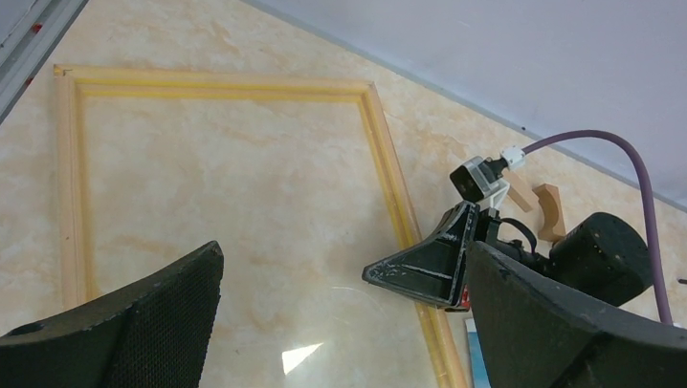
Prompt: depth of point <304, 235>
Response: Estimated at 424 mm.

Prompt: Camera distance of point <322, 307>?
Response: Roughly 402 mm.

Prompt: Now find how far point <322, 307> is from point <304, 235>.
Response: I get 74 mm.

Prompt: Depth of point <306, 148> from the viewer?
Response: Its depth is about 465 mm.

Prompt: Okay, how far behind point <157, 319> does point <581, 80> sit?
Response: Looks like 467 mm.

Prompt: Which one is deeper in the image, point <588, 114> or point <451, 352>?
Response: It's point <588, 114>.

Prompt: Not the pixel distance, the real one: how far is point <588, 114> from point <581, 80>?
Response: About 73 mm.

